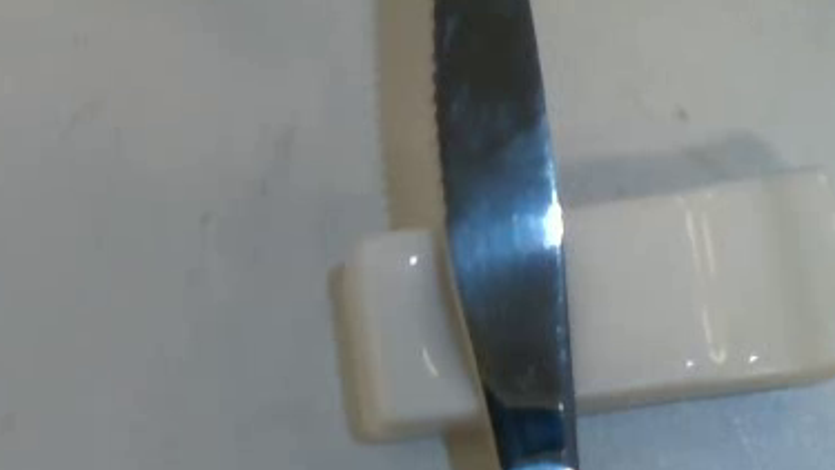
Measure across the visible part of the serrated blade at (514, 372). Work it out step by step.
Actual size ≈ 1.4 cm
Edges: (479, 376), (572, 366)
Size in pixels = √((572 - 479)² + (376 - 366)²) = 94 px
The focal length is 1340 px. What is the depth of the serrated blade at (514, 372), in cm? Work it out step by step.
Distance = focal length × actual size / size in pixels = 1340 × 1.4 / 94 = 20.0 cm
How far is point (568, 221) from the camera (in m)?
0.212
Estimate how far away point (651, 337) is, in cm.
21.0
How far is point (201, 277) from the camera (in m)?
0.231
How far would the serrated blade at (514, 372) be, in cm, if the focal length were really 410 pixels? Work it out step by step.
Distance = focal length × actual size / size in pixels = 410 × 1.4 / 94 = 6.1 cm
